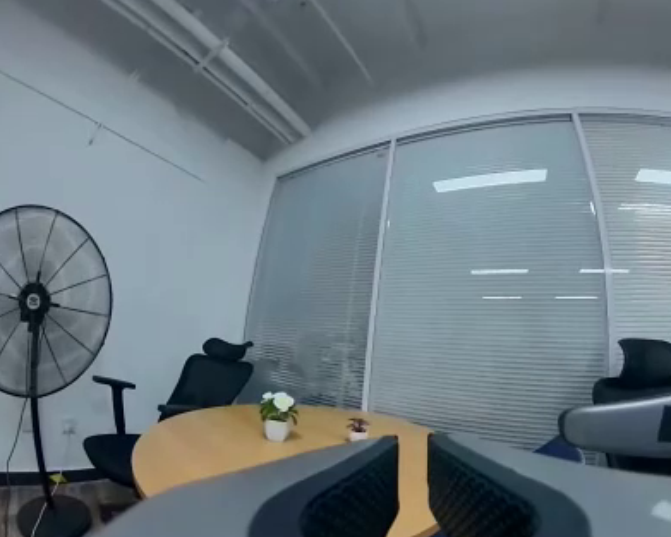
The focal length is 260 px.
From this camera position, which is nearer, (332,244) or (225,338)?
(332,244)

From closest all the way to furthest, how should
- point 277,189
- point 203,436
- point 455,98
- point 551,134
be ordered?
1. point 203,436
2. point 551,134
3. point 455,98
4. point 277,189

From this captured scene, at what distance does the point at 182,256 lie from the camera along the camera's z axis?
1.868 m

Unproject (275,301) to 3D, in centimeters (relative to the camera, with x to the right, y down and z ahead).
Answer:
(-42.4, 22.2, 186.0)

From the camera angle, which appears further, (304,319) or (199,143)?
(199,143)

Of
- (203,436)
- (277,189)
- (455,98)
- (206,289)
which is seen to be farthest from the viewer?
(277,189)

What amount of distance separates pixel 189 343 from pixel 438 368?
169.7 cm

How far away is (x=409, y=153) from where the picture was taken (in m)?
1.561

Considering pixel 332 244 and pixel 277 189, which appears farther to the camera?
pixel 277 189

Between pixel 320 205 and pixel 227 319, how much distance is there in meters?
1.123

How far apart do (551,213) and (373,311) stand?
1024 millimetres

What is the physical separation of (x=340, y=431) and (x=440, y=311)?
0.693 meters

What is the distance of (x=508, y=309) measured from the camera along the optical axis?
0.934m

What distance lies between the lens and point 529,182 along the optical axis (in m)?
1.044

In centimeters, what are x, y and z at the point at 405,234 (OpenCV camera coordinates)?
(37.4, -19.4, 138.1)

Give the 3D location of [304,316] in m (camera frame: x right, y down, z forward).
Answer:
(-0.199, 0.297, 1.647)

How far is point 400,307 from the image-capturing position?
126.2 cm

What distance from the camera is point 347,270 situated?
1.552 metres

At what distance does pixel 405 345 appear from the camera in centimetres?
118.0

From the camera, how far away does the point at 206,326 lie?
191.8cm

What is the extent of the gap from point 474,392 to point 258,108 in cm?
244.2

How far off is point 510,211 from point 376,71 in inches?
75.49

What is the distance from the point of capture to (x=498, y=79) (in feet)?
4.436
